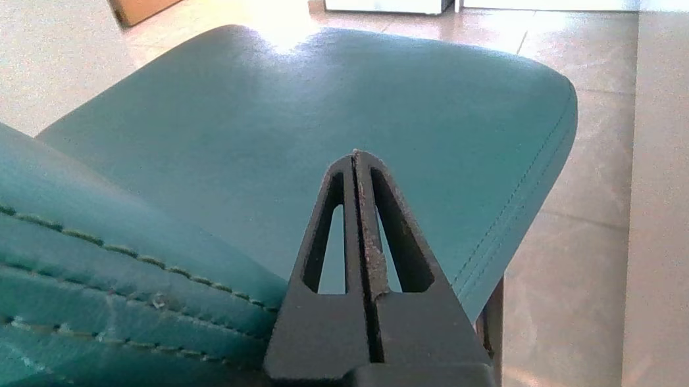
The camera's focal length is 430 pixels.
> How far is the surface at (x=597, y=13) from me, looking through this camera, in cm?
The depth is 177.3 cm.
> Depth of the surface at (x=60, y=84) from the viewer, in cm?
The camera is 111.3 cm from the surface at (x=60, y=84).
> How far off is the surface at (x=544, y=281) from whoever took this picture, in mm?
I'd say 871 mm.
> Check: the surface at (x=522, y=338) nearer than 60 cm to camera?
No
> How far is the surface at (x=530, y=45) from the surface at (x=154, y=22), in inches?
approx 77.7 in
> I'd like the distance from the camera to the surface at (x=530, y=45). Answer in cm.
164.6 cm, roughly.
